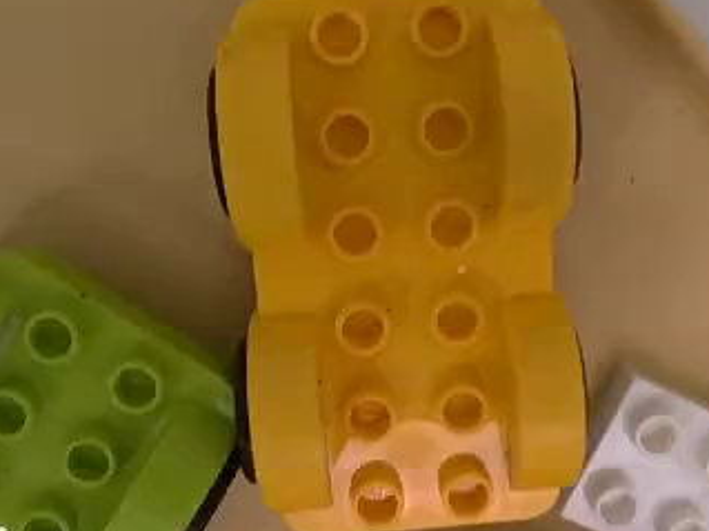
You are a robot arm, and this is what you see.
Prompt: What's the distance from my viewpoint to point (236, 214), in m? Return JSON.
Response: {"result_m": 0.139}

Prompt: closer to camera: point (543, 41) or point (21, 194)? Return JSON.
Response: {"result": "point (543, 41)"}

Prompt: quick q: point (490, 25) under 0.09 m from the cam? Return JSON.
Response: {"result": false}

